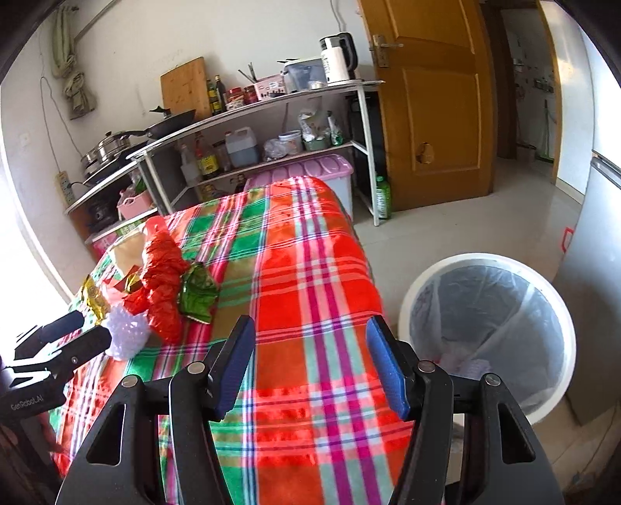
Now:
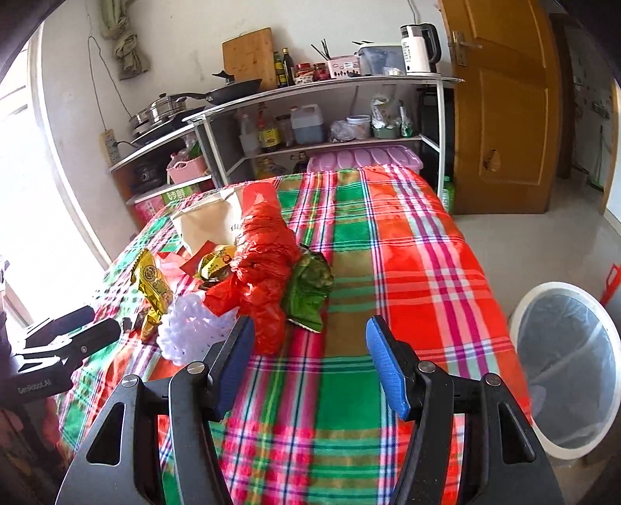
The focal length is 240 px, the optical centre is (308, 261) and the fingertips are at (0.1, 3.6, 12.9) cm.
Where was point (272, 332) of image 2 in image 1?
[167, 323]
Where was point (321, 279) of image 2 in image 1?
[204, 282]
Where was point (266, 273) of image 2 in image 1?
[159, 280]
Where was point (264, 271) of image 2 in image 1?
[158, 279]
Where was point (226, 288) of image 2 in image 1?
[137, 295]
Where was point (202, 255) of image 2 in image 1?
[128, 276]
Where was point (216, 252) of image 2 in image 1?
[136, 272]
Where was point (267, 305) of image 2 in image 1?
[161, 303]
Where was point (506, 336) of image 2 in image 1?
[372, 311]
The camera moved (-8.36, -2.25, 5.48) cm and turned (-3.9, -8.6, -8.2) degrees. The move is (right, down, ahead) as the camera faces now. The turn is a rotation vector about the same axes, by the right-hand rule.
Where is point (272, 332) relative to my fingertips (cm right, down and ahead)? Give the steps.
Match in image 1: (167, 323)
Lens distortion: too large to triangulate
Depth ≈ 16.1 cm
Right of the camera ≈ -2.5 cm
Down from the camera ≈ 4.9 cm
From the fingertips = (right, down, depth) − fingertips = (-2.5, 4.9, 16.1) − (0.1, 3.6, 12.9) = (-2.6, 1.3, 3.2) cm
Between the fingers? no
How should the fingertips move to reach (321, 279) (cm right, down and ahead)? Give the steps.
Match in image 1: (204, 282)
Lens distortion: too large to triangulate
Depth ≈ 19.5 cm
Right of the camera = (x − centre x) × depth / focal length = (321 − 308) × 19.5 / 240 = 1.1 cm
Down from the camera = (y − centre y) × depth / focal length = (279 − 261) × 19.5 / 240 = 1.5 cm
From the fingertips = (right, down, depth) − fingertips = (1.1, 1.5, 19.5) − (0.1, 3.6, 12.9) = (1.0, -2.1, 6.6) cm
Between the fingers? no
